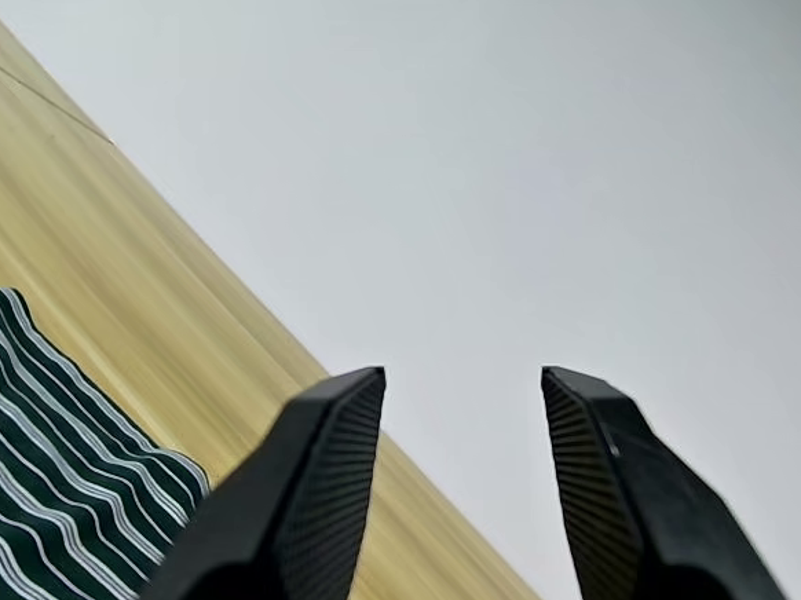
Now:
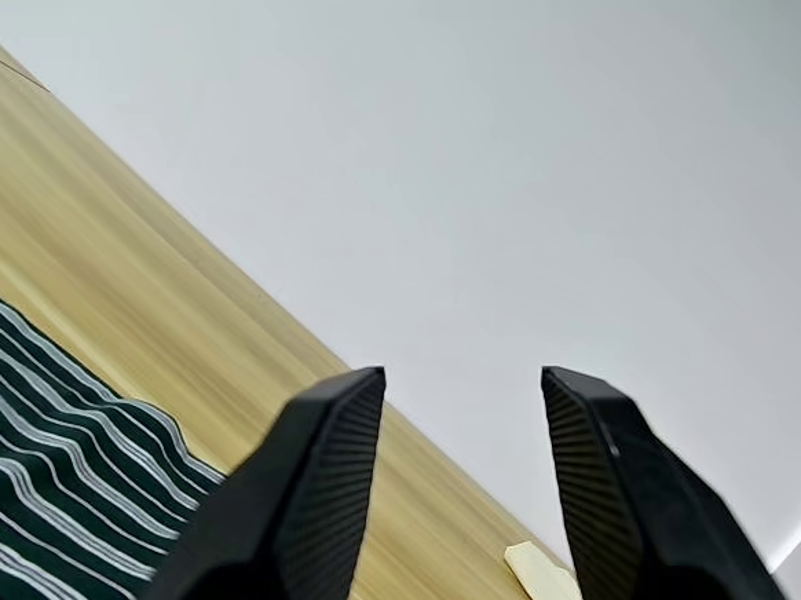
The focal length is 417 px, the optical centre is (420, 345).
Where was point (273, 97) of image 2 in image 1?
[317, 158]
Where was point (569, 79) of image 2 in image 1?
[595, 150]
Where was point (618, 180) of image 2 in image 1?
[642, 246]
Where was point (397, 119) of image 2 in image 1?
[430, 182]
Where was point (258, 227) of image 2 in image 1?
[293, 275]
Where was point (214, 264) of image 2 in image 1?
[250, 309]
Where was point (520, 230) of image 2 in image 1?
[544, 289]
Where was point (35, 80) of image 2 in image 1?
[102, 133]
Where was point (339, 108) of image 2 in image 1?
[376, 170]
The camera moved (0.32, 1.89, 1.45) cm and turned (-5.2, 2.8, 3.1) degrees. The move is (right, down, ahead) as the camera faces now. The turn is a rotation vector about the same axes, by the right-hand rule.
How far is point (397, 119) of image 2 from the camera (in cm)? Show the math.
Match in image 1: (430, 182)
Lens distortion: small
Corrected for the turn = (430, 182) rotated by (5.2, -2.8, -3.1) degrees = (399, 137)
Parallax in y = 137 - 119 = 18 px
Pixels from centre = 137 - 345 = -208 px
Depth = (focal length * move down - pixels from centre * move ahead) / parallax = (417 * 1.89 - (-208) * 1.45) / 18 = (788.13 - (-301.6)) / 18 = 1089.73 / 18 = 60.5 cm
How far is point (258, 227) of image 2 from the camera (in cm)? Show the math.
Match in image 1: (293, 275)
Lens distortion: small
Corrected for the turn = (293, 275) rotated by (5.2, -2.8, -3.1) degrees = (263, 242)
Parallax in y = 242 - 227 = 15 px
Pixels from centre = 242 - 345 = -103 px
Depth = (focal length * move down - pixels from centre * move ahead) / parallax = (417 * 1.89 - (-103) * 1.45) / 15 = (788.13 - (-149.35)) / 15 = 937.48 / 15 = 62.5 cm
